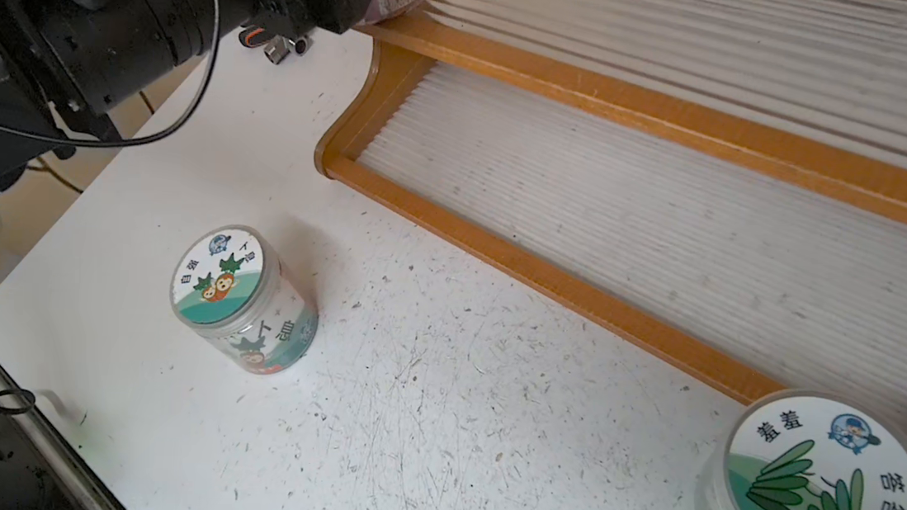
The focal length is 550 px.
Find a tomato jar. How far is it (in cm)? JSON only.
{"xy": [240, 303], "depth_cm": 39.4}
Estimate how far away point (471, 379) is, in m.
0.415
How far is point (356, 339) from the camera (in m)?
0.458
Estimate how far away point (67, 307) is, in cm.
57.2
